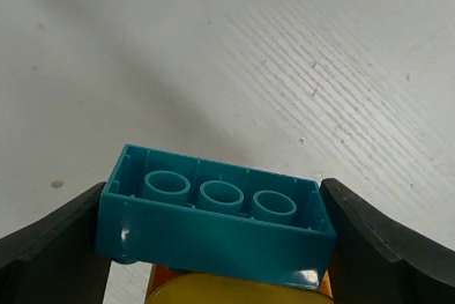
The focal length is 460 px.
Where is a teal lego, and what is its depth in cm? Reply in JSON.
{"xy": [215, 225], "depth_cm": 11.7}
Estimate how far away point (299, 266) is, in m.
0.122
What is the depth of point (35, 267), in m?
0.086
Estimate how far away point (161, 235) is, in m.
0.118
